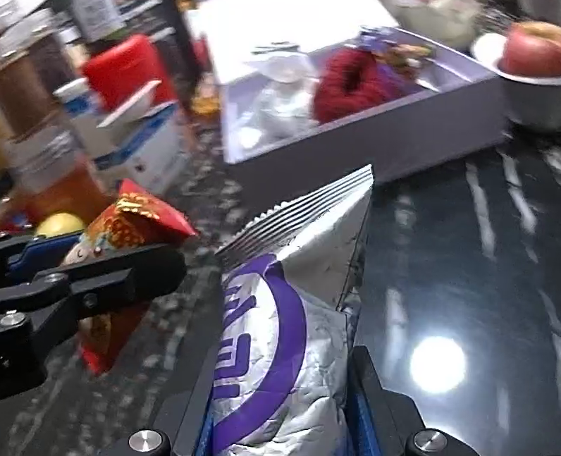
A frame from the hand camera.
Does the photo show a crinkled silver-and-purple foil snack bag? Answer yes or no. Answer: yes
